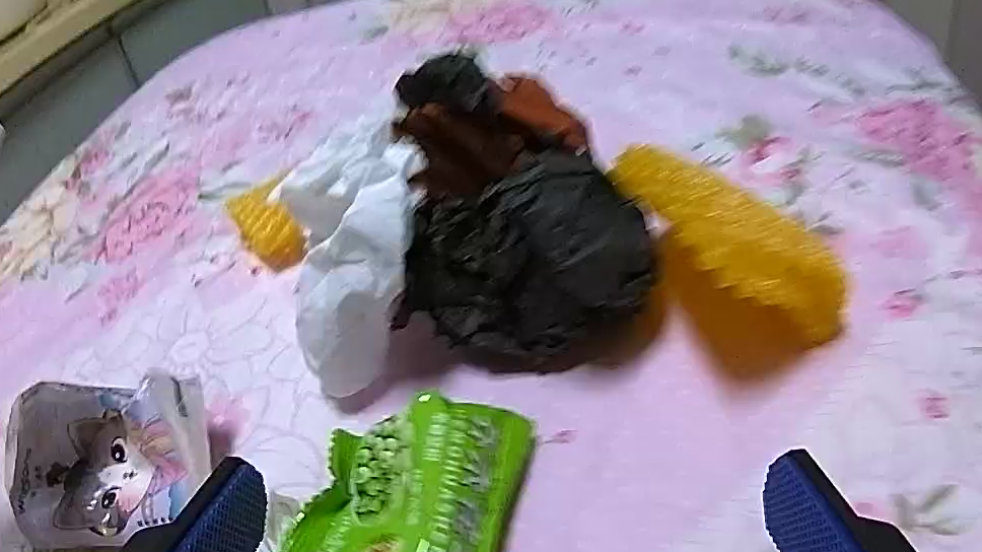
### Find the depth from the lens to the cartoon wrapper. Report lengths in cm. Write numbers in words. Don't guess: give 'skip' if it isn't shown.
Fifteen centimetres.

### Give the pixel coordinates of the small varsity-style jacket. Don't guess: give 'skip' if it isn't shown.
skip

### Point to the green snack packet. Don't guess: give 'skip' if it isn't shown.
(x=420, y=508)

